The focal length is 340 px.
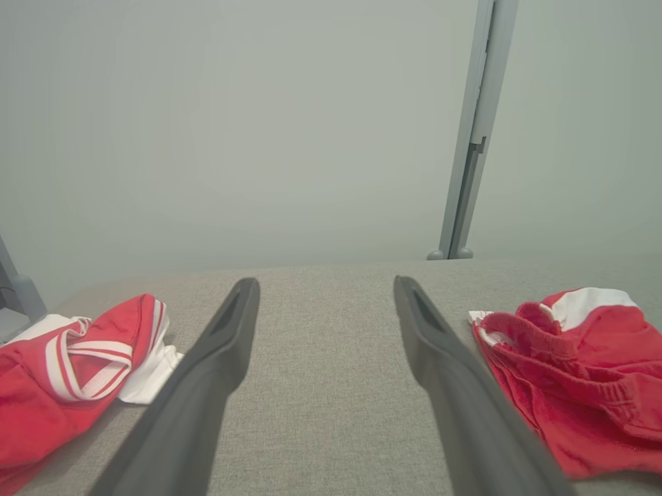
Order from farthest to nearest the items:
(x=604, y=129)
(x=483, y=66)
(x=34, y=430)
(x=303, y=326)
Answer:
(x=604, y=129), (x=483, y=66), (x=303, y=326), (x=34, y=430)

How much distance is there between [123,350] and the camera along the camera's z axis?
10.88 inches

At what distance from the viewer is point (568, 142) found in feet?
2.412

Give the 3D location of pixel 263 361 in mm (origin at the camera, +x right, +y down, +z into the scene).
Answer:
(-64, 109, 318)

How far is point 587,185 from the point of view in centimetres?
78.4

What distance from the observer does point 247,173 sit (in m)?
0.706

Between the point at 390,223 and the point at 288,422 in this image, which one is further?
the point at 390,223

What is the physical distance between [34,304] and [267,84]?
2.427 feet

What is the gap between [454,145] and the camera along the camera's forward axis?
72.2 centimetres

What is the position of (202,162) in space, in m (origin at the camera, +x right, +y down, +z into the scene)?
(-0.258, -0.172, 0.688)

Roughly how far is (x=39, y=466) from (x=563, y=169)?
976 millimetres

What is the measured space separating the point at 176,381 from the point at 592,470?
277 millimetres

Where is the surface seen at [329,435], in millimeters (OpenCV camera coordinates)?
(-1, 142, 249)

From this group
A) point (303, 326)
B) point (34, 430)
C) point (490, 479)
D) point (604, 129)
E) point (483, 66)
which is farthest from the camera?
point (604, 129)

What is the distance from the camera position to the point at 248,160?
69.5 cm

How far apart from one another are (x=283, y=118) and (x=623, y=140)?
0.749 meters

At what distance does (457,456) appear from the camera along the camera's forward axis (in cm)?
6.2

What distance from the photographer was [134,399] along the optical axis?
0.274 m

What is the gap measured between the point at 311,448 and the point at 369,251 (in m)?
0.599

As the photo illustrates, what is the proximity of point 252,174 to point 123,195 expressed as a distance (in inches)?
10.55

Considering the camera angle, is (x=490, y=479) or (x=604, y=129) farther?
(x=604, y=129)

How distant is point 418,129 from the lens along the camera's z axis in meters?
0.701

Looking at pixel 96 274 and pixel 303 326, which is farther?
pixel 96 274
